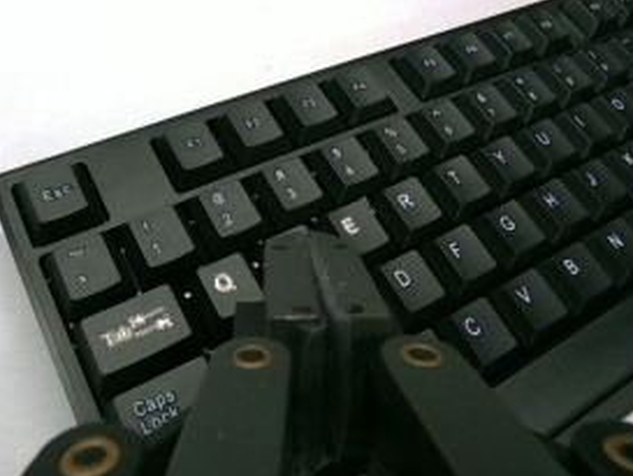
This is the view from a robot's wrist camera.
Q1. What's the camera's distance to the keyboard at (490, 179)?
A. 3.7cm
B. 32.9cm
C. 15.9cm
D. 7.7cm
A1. C.

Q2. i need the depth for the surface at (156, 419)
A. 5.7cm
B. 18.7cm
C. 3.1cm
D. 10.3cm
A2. D.

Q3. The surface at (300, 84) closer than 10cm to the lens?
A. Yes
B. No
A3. B.

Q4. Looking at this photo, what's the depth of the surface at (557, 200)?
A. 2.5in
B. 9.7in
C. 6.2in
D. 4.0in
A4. C.

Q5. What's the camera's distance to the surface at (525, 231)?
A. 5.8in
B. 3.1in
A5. A.

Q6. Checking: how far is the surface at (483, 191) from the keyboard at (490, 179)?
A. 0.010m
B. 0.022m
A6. A.

